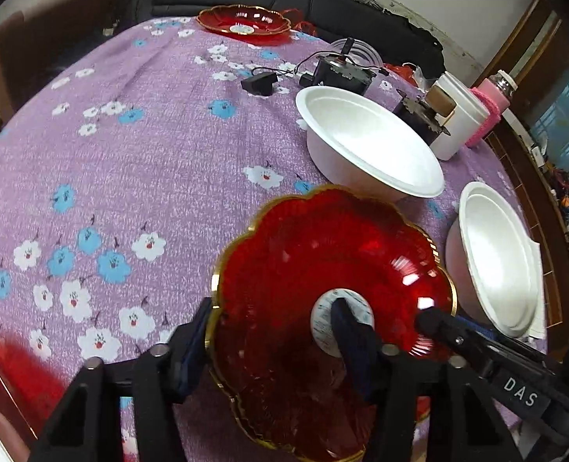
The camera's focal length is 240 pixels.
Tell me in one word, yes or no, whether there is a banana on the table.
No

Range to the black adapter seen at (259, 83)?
roughly 8.3 in

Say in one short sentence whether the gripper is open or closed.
The gripper is open.

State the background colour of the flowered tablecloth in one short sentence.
The tablecloth's background is purple.

